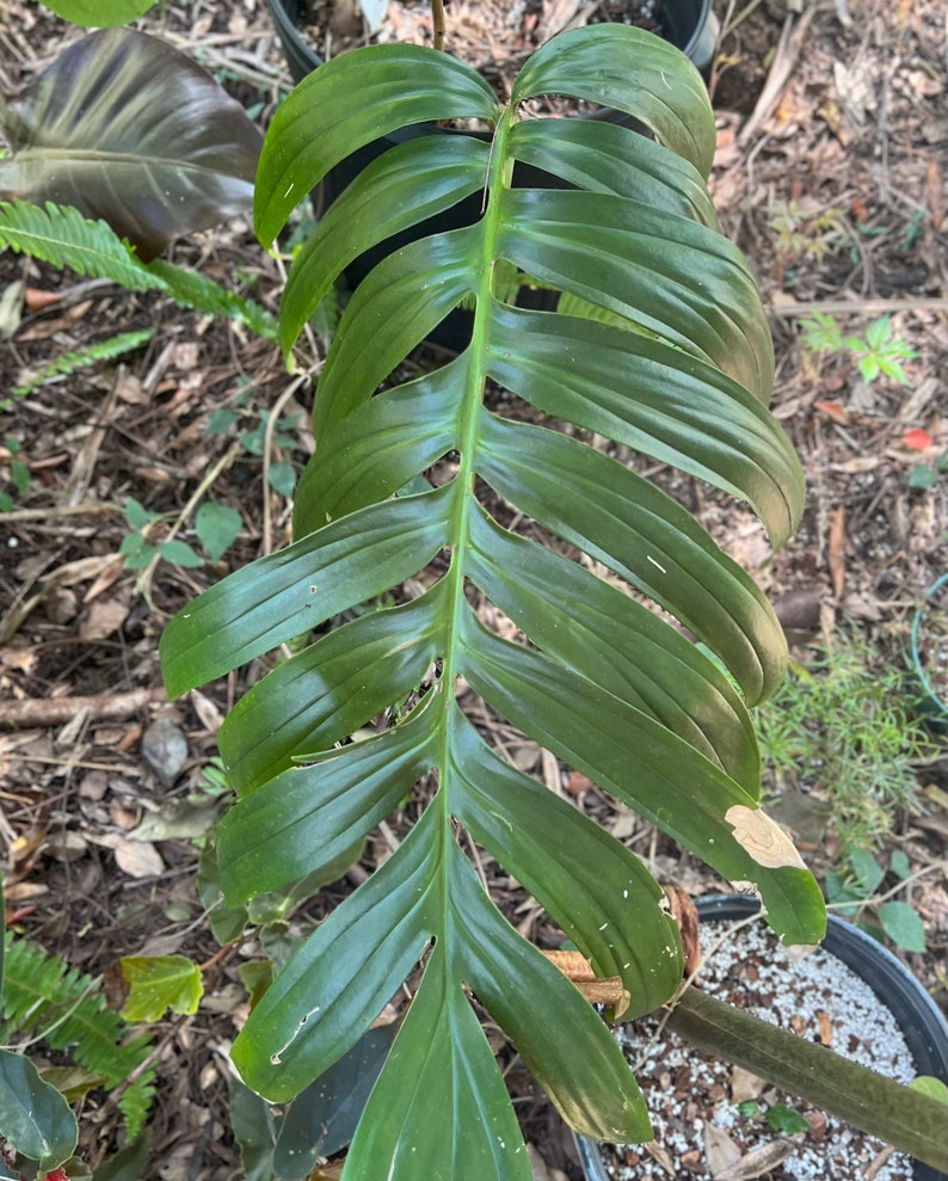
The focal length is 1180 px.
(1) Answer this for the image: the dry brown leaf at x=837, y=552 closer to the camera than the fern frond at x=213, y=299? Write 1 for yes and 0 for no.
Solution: 0
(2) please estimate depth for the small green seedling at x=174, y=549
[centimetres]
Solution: From where the picture was taken, the small green seedling at x=174, y=549 is about 117.1cm away.
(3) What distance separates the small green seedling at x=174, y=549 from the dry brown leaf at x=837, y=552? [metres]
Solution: The small green seedling at x=174, y=549 and the dry brown leaf at x=837, y=552 sit about 0.699m from each other.
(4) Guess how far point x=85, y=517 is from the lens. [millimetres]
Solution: The depth of point x=85, y=517 is 1245mm.
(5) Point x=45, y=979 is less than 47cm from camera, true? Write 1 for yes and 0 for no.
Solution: 0
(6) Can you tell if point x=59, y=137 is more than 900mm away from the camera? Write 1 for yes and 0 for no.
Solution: 1
